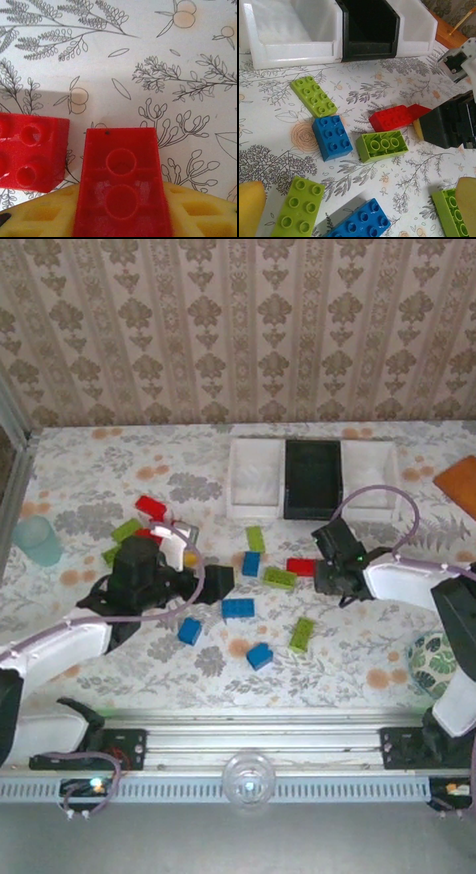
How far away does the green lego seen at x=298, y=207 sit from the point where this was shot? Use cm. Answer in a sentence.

The green lego seen at x=298, y=207 sits about 17.0 centimeters away.

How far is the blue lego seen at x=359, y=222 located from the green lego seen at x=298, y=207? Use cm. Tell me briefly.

Close to 6.1 centimeters.

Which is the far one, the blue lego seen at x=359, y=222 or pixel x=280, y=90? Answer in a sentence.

Pixel x=280, y=90 lies farther out.

